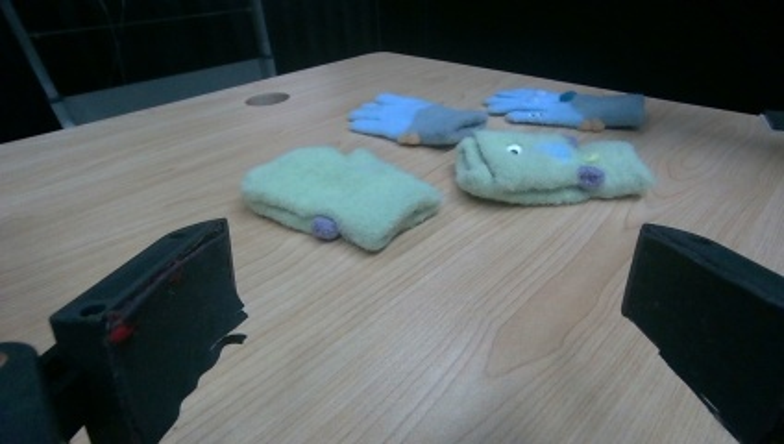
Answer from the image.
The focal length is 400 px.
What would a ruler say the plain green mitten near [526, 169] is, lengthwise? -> Roughly 11.7 centimeters.
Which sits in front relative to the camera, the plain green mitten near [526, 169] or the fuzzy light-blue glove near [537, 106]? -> That's the plain green mitten.
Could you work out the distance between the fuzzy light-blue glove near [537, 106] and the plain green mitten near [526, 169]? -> I'd say 15.7 centimeters.
